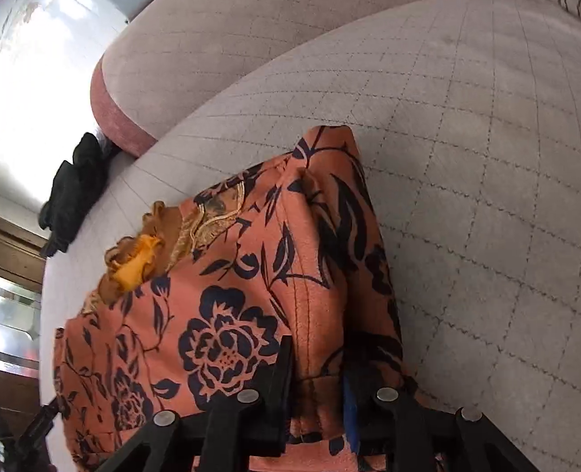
the camera and pixel (x=317, y=114) less than 87 mm apart? no
what is distance between pixel (x=135, y=305) and pixel (x=317, y=114) approximately 217 mm
Tell me how far into the scene pixel (x=135, y=305) sits, measured from the camera. approximately 200 mm
Along the viewing direction, how far away is pixel (x=224, y=283)? approximately 163 mm
Looking at this photo, what's the depth of pixel (x=345, y=258)? approximately 116 mm
How far from the camera would you say pixel (x=93, y=249) is? approximately 384 mm
